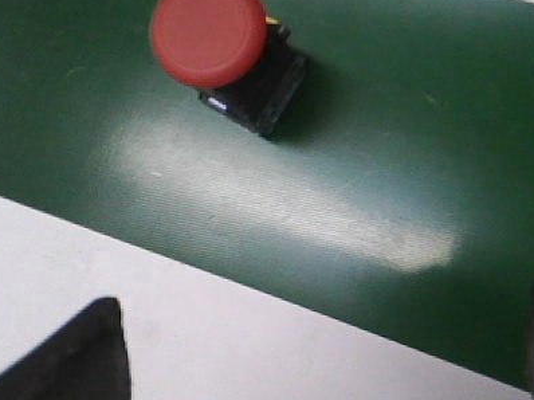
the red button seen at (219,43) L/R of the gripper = left
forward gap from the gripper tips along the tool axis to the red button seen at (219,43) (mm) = 82
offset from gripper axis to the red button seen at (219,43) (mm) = left by 31; up by 37
